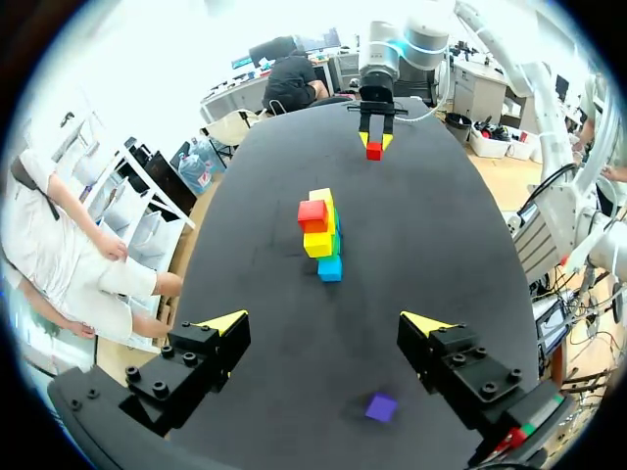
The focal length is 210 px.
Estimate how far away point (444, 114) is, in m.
1.821
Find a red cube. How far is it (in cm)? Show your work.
Position in the image: (312, 211)
Opposite edges: (313, 201), (313, 232)
Apparent size = 232 - 201 = 31 px
True size ~ 3.8 cm
Distance = focal length * true size / apparent size = 210 * 3.8 / 31 = 25.7 cm
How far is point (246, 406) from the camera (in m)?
0.224
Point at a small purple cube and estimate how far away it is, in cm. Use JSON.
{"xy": [382, 406], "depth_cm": 17.8}
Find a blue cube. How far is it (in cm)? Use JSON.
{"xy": [329, 266], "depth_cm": 29.3}
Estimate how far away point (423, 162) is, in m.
0.410
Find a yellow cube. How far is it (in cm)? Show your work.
Position in the image: (318, 244)
Opposite edges: (304, 246), (332, 243)
Apparent size = sqrt((332 - 304)**2 + (246 - 243)**2) = 28 px
True size ~ 3.5 cm
Distance = focal length * true size / apparent size = 210 * 3.5 / 28 = 26.2 cm
